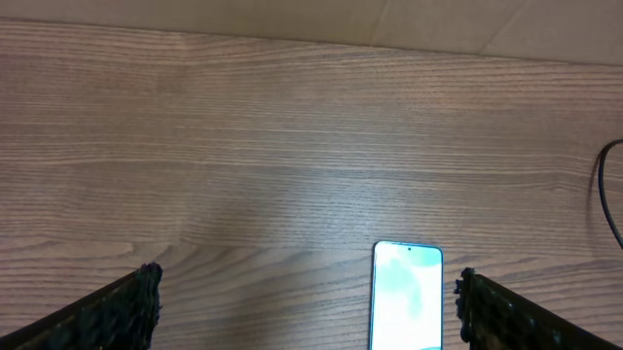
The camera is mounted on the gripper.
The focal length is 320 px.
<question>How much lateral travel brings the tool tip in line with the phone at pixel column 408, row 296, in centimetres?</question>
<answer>Right by 10.1 cm.</answer>
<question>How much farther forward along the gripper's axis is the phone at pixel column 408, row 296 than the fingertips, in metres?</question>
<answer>About 0.171 m.</answer>
